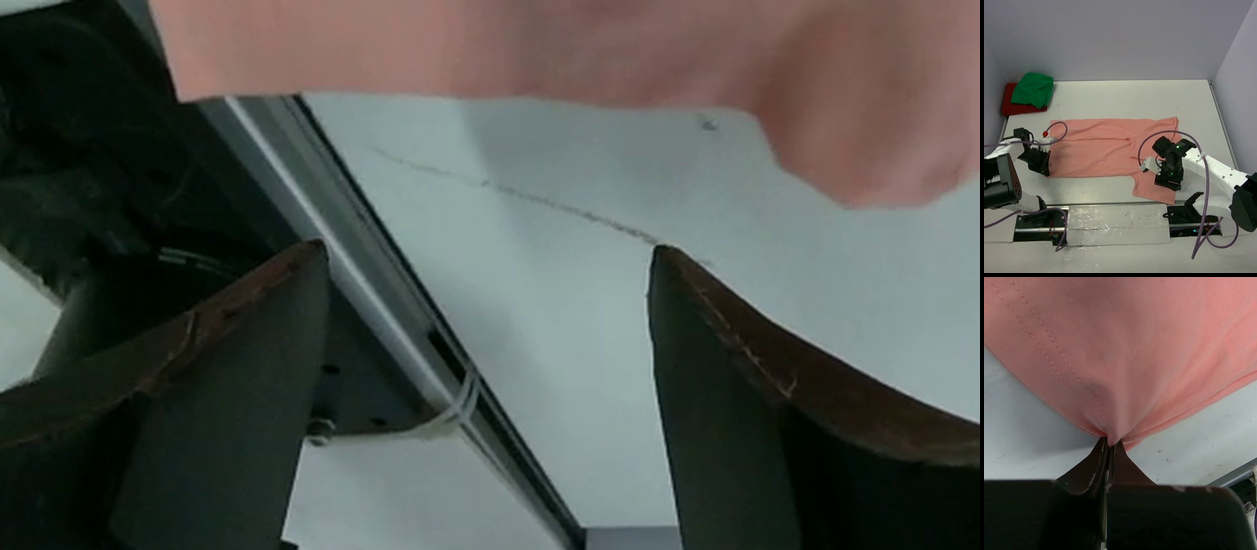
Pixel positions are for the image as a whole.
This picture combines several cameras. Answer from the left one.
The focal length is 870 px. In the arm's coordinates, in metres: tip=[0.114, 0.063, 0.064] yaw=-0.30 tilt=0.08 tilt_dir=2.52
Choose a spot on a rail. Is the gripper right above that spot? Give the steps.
Rail: pixel (378, 268)
Spot straight below the gripper: (513, 43)
Offset right in the image: about -0.042 m
Offset up in the image: about -0.096 m
Image right, in the arm's axes = (cos(yaw), sin(yaw)) = (cos(-0.30), sin(-0.30)) = (0.955, -0.296)
Image up, in the arm's axes = (-sin(yaw), cos(yaw)) = (0.296, 0.955)
Move = offset right * image right + offset up * image up = -0.042 * (0.955, -0.296) + (-0.096) * (0.296, 0.955) = (-0.069, -0.079) m
Goal = tip + move = (0.114, 0.063) + (-0.069, -0.079) = (0.045, -0.016) m
Distance to move = sqrt((-0.069)^2 + (-0.079)^2) = 0.105 m
Lined up (within 0.02 m)? 0.105 >= 0.02, so no
